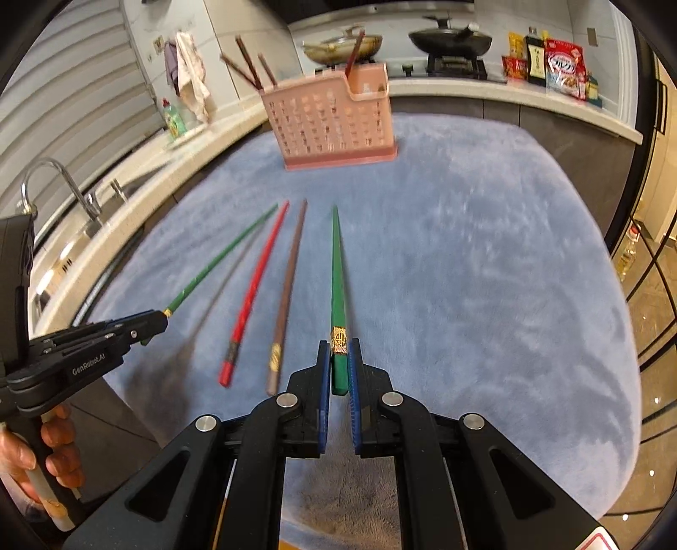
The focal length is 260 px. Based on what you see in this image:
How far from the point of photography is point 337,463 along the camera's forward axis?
13.5cm

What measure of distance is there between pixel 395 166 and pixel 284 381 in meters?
0.310

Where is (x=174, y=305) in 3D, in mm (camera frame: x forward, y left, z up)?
(202, 149, -19)

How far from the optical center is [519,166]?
29.4cm

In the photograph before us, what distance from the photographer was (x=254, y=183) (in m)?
0.396

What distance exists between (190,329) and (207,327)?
23 mm

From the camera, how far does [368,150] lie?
1.152 ft

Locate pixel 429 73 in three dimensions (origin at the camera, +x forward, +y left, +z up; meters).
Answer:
(0.658, -0.312, 0.739)

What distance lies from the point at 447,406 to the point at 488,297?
9.3 centimetres

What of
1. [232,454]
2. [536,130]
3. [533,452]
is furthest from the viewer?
[536,130]

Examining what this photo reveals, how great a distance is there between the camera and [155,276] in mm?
300

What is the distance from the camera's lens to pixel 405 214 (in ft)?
0.875

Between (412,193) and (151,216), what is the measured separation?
0.503 metres

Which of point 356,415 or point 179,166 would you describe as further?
point 179,166

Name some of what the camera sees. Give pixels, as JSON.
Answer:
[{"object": "stove", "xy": [457, 67]}]

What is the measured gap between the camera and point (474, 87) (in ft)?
1.659

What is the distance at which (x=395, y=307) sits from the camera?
199 mm

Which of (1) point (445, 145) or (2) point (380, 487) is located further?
(1) point (445, 145)
